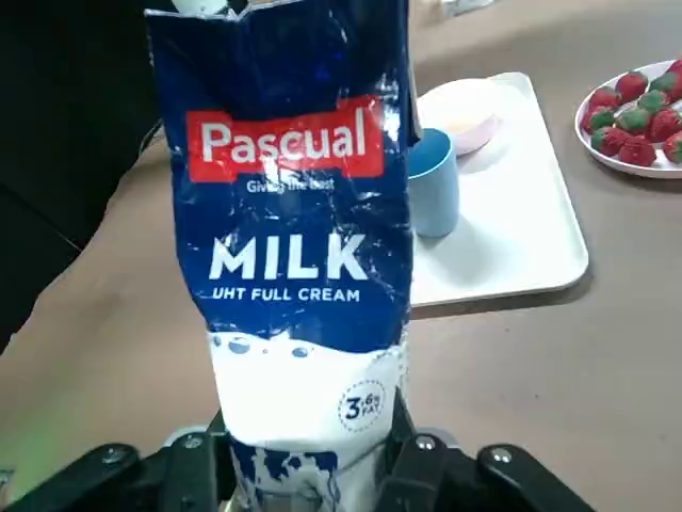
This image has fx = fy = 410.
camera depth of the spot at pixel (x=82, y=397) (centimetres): 53.8
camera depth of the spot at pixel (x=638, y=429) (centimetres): 29.5
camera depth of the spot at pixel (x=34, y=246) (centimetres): 76.1
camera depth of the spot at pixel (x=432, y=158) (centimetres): 44.0
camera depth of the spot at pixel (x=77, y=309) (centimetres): 67.1
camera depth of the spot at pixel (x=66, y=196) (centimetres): 81.6
